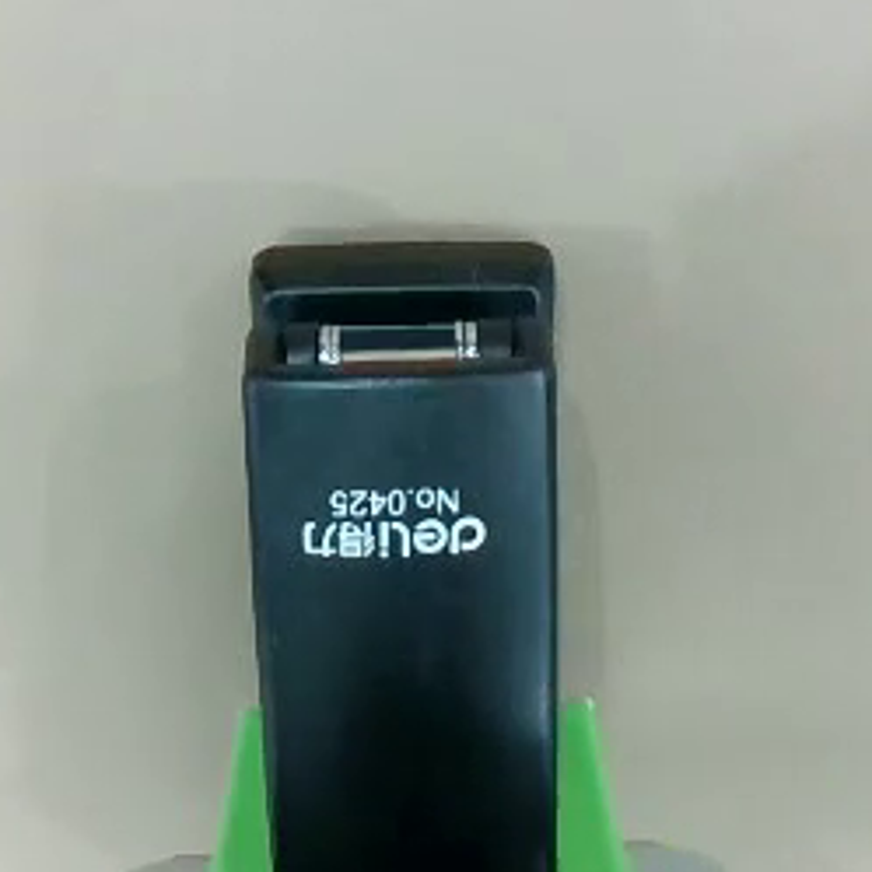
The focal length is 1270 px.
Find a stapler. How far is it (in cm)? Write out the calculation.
Pixel: (400, 684)
Edge pixels: (265, 724), (559, 720)
Size in the image = sqrt((559 - 265)**2 + (724 - 720)**2) = 294 px
True size ~ 2.8 cm
Distance = focal length * true size / size in the image = 1270 * 2.8 / 294 = 12.1 cm
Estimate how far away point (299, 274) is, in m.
0.125
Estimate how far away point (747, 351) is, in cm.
13.9
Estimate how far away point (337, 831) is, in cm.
11.9
